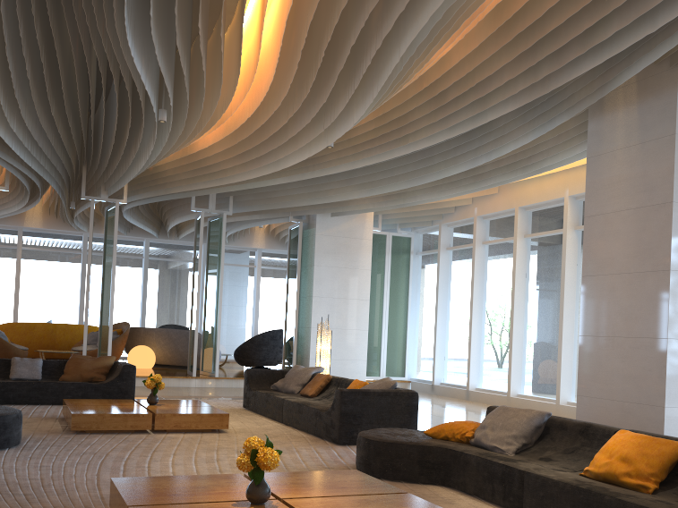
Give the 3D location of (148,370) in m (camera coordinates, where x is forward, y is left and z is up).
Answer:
(16.69, 3.97, -2.44)

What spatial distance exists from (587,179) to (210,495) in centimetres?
557

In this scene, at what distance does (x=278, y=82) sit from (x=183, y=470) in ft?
17.0

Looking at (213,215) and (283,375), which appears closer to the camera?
(283,375)

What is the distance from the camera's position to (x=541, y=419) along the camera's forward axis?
586cm

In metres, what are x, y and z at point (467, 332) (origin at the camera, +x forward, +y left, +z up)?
(15.35, -2.52, -1.53)

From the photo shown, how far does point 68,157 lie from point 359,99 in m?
7.34

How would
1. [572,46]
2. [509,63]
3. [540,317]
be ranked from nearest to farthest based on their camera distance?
[572,46] → [509,63] → [540,317]

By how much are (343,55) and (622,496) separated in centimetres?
492

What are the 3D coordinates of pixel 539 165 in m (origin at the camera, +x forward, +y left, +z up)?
(10.68, -2.70, 1.20)

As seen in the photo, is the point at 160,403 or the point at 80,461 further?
the point at 160,403

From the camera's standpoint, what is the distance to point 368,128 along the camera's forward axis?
10577mm

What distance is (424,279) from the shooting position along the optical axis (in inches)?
680

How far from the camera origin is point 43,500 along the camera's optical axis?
5044 millimetres

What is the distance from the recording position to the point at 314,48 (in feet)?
27.7

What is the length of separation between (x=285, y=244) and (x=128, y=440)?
51.5 ft

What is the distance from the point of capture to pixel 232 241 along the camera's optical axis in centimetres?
2279

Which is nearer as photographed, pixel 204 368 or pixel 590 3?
pixel 590 3

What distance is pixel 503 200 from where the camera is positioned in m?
14.2

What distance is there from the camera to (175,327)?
2072cm

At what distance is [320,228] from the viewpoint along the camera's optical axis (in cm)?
1611

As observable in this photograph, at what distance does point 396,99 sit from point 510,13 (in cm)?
294

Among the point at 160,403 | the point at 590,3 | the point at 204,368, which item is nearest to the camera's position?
the point at 590,3
